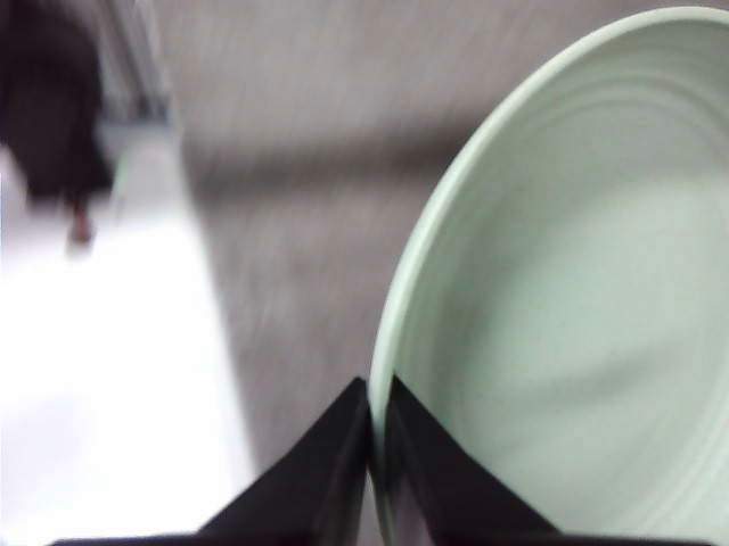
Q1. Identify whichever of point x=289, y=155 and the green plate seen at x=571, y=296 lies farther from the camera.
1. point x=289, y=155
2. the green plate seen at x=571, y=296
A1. 1.

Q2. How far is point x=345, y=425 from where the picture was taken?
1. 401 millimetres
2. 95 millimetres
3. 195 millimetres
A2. 2.

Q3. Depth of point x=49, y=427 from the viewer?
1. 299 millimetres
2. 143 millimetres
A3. 1.

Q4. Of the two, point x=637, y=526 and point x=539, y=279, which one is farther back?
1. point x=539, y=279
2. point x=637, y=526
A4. 2.

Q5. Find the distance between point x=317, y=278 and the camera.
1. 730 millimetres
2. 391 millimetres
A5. 2.

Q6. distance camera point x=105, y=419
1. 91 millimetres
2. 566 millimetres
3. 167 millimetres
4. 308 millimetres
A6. 4.

